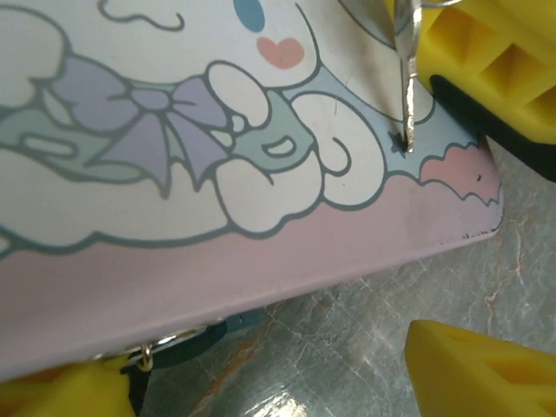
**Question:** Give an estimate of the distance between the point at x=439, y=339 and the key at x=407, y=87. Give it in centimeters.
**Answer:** 5.6 centimeters.

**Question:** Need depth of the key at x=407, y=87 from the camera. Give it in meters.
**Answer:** 0.066 meters.

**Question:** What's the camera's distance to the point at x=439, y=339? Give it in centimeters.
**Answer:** 7.8 centimeters.

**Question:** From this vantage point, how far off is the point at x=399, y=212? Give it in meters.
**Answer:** 0.062 meters.

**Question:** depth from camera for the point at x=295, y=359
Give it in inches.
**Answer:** 4.9 inches.

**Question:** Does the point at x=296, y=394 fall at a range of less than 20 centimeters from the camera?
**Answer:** Yes.

